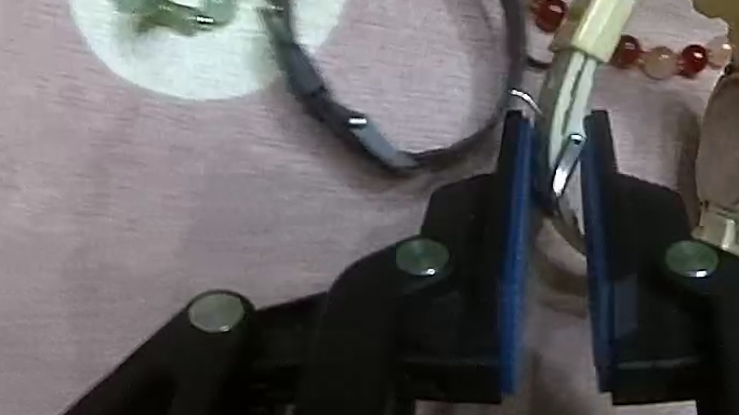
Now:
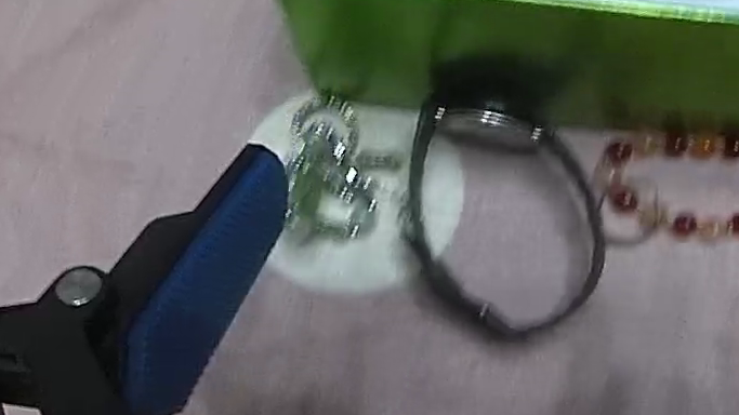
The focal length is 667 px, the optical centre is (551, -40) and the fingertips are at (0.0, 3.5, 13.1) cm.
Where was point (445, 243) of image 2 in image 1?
[319, 42]
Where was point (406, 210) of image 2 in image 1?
out of view
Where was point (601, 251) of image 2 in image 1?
[517, 71]
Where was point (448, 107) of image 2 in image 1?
out of view
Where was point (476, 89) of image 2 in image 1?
out of view
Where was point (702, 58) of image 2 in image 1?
out of view
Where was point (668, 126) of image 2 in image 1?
out of view
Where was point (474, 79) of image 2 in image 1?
out of view
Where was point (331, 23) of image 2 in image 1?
out of view
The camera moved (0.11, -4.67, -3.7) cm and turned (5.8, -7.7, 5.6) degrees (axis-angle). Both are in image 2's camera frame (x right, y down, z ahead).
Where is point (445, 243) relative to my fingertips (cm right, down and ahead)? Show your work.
Same point in image 1: (319, 42)
Lens distortion: too large to triangulate
Depth ~ 18.4 cm
Right of the camera ~ -3.1 cm
Down from the camera ~ 8.4 cm
From the fingertips = (right, down, depth) - fingertips = (-3.1, 8.4, 18.4) - (0.0, 3.5, 13.1) = (-3.1, 4.9, 5.3) cm
Between the fingers? no
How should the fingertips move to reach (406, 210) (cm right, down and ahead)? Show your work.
Same point in image 1: out of view, so can't triangulate
Depth ~ 18.0 cm
Right of the camera ~ -4.2 cm
Down from the camera ~ 7.2 cm
From the fingertips = (right, down, depth) - fingertips = (-4.2, 7.2, 18.0) - (0.0, 3.5, 13.1) = (-4.2, 3.7, 4.9) cm
Between the fingers? no
